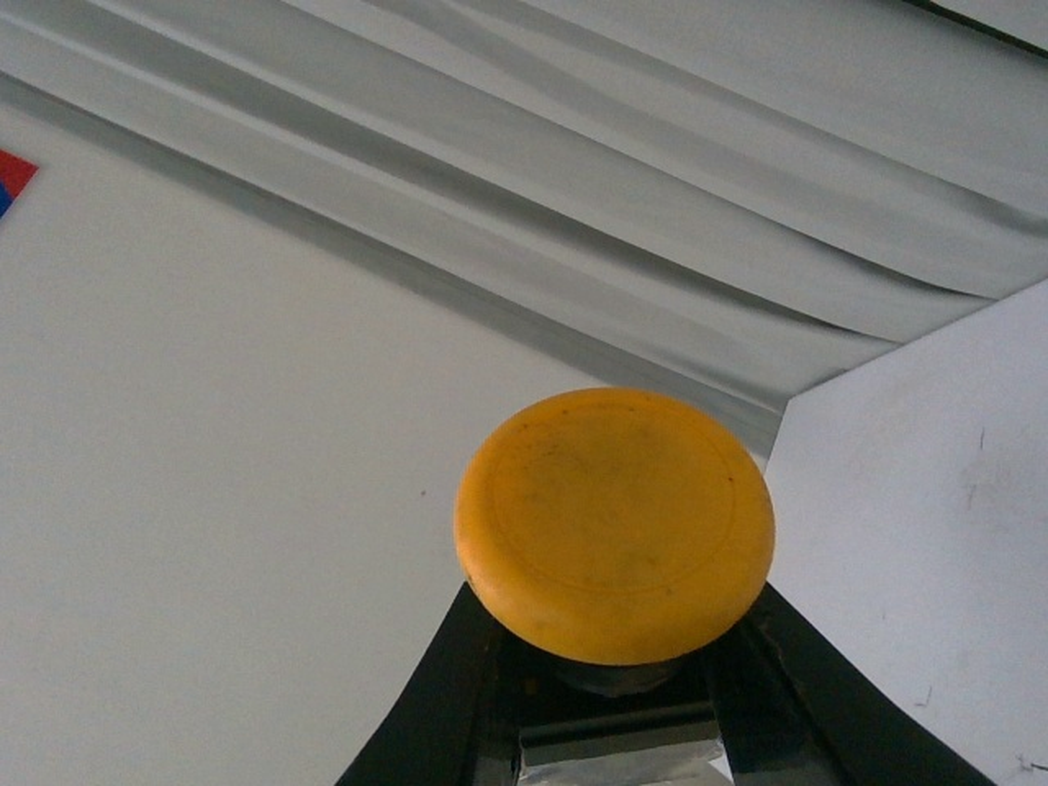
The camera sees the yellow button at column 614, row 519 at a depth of 7.0 cm.
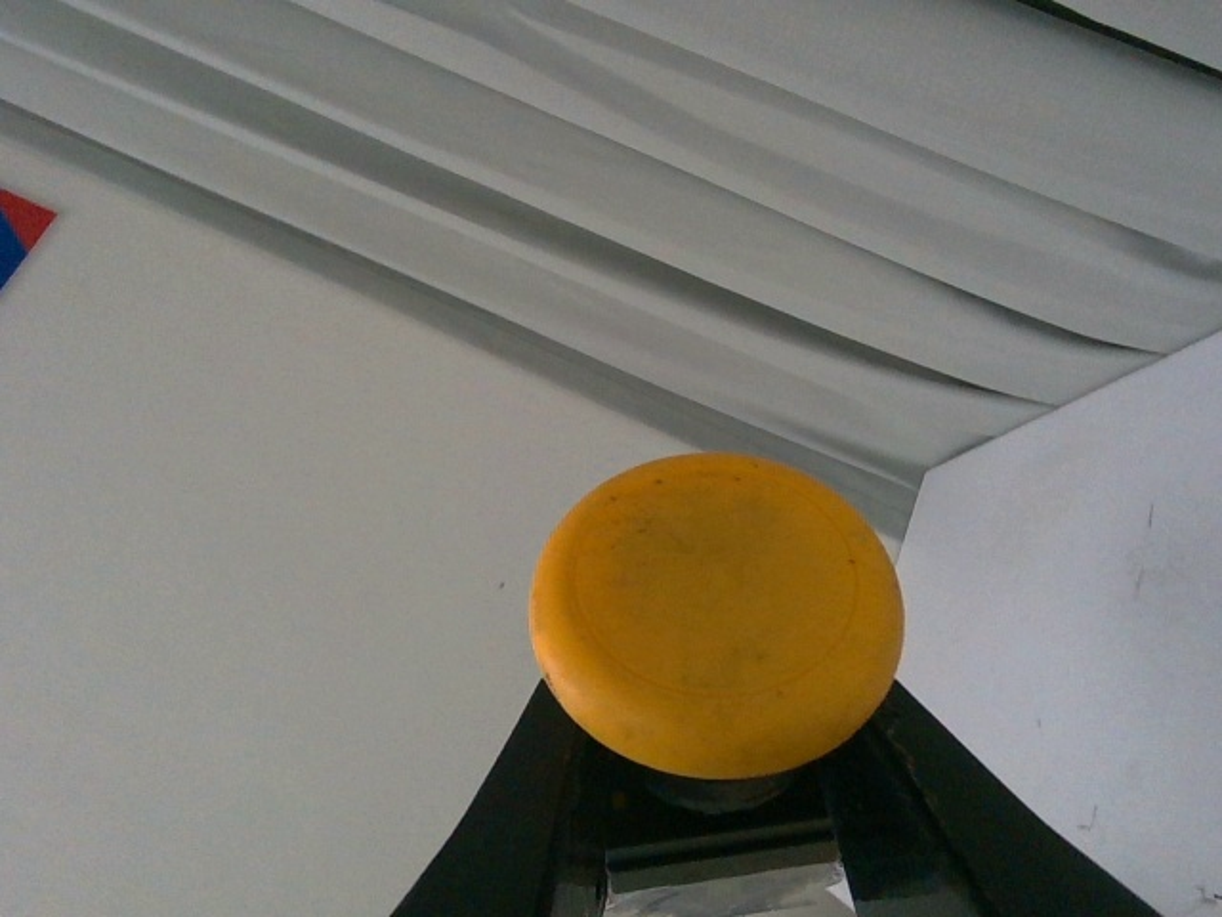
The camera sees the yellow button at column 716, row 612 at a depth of 7.0 cm.
